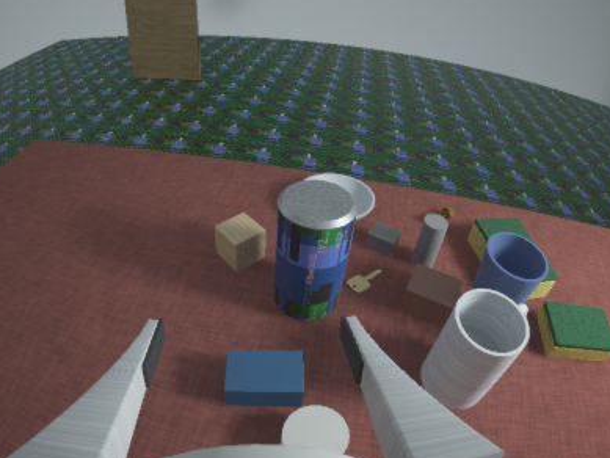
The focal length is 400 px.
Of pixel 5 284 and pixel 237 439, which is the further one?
pixel 5 284

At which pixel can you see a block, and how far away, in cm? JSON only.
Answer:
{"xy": [264, 378], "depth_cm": 29.8}

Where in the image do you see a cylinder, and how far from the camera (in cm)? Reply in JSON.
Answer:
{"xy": [315, 430], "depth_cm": 27.0}

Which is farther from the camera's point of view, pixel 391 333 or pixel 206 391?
pixel 391 333

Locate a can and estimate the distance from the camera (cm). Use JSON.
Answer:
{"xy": [312, 248], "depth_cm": 31.6}

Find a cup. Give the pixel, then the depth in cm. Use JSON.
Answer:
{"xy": [516, 262], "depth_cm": 37.2}

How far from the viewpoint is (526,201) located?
2.100 metres

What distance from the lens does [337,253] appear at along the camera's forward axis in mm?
328

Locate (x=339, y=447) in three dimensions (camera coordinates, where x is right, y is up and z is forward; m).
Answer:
(0.029, -0.157, 0.261)

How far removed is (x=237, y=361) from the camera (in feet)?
1.011

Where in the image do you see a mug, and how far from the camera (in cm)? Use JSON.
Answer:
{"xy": [466, 363], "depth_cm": 27.8}

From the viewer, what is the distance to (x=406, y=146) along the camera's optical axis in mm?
2456

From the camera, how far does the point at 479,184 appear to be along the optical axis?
2.187 metres

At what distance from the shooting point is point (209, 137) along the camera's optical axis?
2363 millimetres

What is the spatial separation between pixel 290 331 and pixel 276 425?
97 millimetres

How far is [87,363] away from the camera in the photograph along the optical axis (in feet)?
1.027

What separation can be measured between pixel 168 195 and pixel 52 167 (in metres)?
0.237

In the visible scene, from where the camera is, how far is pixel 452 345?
288 mm

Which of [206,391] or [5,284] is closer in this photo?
[206,391]

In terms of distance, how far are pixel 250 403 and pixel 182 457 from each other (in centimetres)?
25.5

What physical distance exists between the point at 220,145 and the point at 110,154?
1.745 meters

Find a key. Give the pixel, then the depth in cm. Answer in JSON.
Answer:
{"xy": [361, 283], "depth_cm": 42.1}

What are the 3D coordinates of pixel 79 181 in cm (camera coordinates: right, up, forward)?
(-33.7, 7.2, 53.3)
